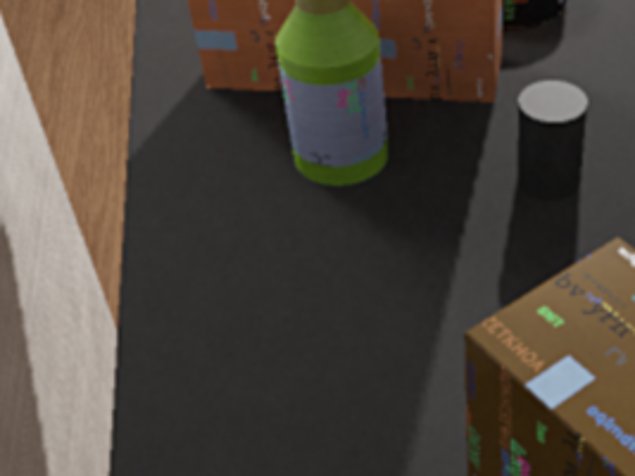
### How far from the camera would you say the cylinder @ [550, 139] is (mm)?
580 mm

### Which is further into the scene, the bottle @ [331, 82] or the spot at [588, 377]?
The bottle @ [331, 82]

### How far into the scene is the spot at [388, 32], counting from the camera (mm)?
666 mm

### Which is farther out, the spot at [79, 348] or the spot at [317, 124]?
The spot at [79, 348]

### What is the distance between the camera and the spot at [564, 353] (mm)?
321 mm

